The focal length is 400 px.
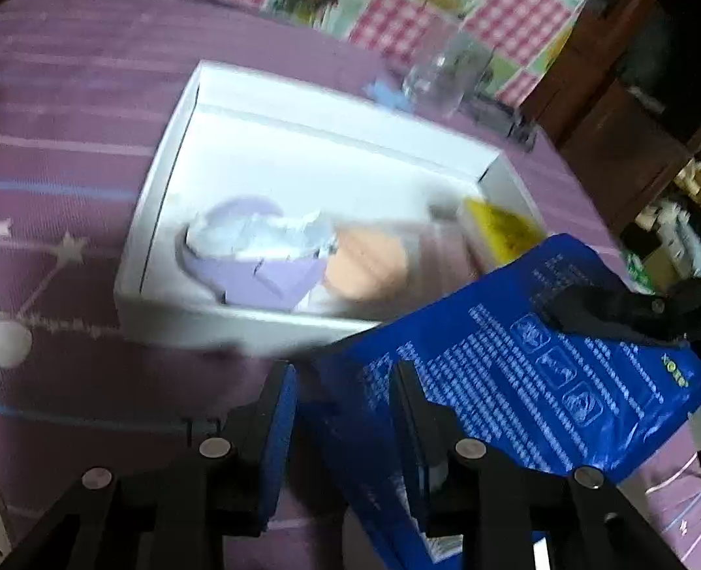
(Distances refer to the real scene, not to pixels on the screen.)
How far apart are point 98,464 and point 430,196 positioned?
28.6cm

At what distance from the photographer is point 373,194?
0.28 m

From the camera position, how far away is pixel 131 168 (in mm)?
213

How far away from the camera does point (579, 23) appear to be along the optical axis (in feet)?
1.45

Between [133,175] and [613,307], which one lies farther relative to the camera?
[133,175]

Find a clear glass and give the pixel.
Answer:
[443,78]

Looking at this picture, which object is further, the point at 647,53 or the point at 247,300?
the point at 647,53

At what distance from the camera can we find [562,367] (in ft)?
0.42

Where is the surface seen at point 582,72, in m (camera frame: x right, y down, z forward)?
(0.391, -0.349, 0.516)

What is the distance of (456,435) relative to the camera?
0.285 ft

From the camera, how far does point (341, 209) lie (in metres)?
0.26

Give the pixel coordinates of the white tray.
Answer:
[156, 196]

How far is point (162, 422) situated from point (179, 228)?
4.10 inches

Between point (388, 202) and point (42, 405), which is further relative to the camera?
point (388, 202)

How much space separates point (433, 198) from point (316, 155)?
99 millimetres

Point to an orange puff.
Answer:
(365, 261)

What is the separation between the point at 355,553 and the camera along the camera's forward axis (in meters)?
0.13

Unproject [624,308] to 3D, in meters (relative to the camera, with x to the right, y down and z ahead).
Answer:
(0.097, 0.009, 0.118)

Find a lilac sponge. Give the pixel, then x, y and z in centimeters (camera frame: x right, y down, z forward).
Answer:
(254, 268), at (-4.4, -0.8, 18.1)

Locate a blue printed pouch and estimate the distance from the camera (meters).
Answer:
[528, 380], 0.129 meters

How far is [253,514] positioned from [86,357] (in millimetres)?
124

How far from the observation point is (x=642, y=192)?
2.445 feet
